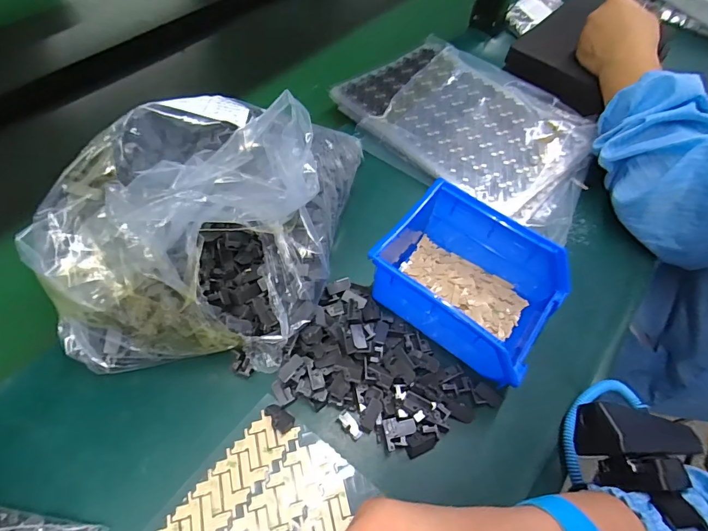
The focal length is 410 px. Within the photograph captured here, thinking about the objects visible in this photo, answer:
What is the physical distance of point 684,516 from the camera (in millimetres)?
226

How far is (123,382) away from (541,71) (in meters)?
0.592

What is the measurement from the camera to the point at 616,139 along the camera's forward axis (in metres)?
0.421

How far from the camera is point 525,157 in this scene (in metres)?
0.454

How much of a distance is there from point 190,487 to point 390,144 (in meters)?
0.360

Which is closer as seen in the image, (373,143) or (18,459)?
(18,459)

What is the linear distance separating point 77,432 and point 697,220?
527 millimetres

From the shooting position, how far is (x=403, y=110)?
0.479 meters

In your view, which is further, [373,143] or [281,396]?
[373,143]

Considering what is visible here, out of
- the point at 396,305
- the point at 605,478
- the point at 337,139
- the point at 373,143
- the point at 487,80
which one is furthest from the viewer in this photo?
the point at 487,80

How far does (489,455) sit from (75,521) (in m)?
0.277

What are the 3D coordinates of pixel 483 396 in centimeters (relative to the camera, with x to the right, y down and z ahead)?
(10.1, 10.2, 31.8)

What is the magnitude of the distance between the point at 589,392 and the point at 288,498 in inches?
9.59

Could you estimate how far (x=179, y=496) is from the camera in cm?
26.7

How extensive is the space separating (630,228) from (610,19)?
0.856 ft

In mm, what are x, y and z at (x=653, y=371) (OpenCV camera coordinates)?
(428, 152, 581)

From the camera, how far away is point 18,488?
0.260 m

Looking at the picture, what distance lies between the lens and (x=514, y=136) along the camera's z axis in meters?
0.469

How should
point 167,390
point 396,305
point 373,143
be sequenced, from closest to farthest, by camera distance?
1. point 167,390
2. point 396,305
3. point 373,143

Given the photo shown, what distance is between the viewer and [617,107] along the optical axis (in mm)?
431

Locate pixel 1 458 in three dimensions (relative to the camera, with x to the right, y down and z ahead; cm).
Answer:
(-23.3, 12.8, 26.8)

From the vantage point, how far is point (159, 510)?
0.262m

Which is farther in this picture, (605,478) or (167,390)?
(167,390)
